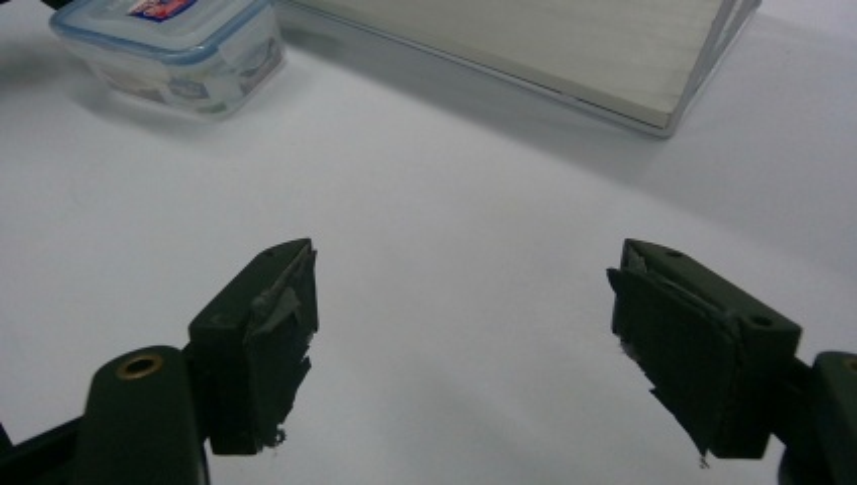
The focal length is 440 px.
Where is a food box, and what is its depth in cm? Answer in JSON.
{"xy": [172, 51], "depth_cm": 24.0}
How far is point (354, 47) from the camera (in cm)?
31.7
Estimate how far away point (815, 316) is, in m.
0.18
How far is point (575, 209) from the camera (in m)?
0.22
